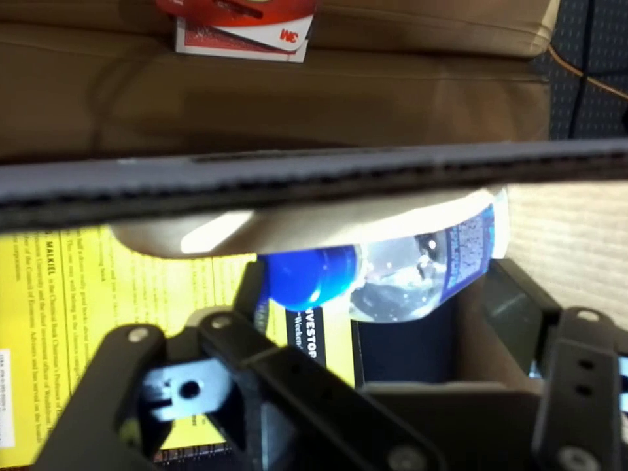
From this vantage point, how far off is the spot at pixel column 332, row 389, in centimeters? Its depth is about 8.8 cm.
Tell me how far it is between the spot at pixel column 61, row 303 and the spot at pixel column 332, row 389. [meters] I get 0.190 m.
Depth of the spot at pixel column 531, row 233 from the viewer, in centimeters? 27.0 cm, roughly.
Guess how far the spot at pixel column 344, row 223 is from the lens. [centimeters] 12.5 cm.
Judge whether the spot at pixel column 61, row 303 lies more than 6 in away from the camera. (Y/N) Y.
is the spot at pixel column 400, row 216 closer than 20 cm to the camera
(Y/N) Y.
